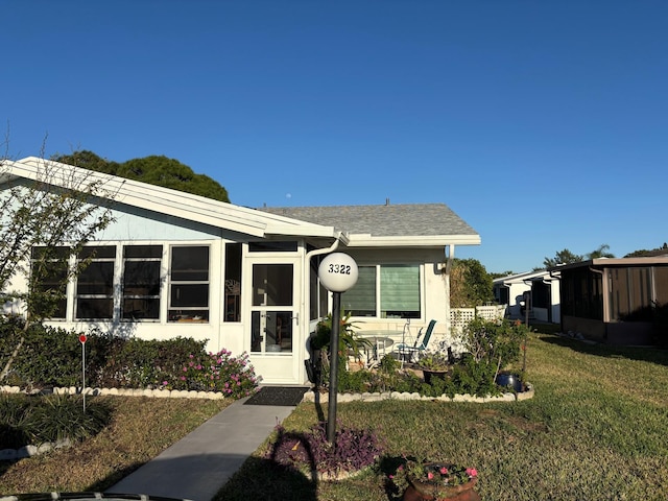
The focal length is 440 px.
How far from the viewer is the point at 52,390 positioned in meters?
7.36

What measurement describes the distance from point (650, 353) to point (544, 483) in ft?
36.4

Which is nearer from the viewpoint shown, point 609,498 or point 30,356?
point 609,498

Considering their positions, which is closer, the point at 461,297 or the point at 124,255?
the point at 124,255

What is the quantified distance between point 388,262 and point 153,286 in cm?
511

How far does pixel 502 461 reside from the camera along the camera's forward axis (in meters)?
4.42

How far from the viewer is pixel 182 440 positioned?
17.1 feet

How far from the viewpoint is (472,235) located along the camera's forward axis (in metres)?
9.29

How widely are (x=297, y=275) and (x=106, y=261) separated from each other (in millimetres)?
3685

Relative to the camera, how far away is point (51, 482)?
4066 mm

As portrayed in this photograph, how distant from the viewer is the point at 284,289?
786 centimetres

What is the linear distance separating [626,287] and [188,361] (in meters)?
14.5

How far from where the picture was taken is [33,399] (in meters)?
6.08

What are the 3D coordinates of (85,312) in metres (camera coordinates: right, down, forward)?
(-4.68, 1.17, 8.31)

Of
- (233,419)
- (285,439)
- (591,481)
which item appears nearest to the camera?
(591,481)

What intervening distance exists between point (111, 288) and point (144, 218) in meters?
1.44

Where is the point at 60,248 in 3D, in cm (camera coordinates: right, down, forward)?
(-367, -2, 593)

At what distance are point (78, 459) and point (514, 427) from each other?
16.3 ft

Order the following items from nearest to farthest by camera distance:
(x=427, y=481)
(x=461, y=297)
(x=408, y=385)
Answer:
(x=427, y=481) < (x=408, y=385) < (x=461, y=297)

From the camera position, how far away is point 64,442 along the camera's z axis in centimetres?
498

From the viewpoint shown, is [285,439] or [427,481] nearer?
[427,481]

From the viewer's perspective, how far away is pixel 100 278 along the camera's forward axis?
327 inches

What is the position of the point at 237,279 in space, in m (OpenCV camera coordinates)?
(-1.73, 0.52, 7.94)
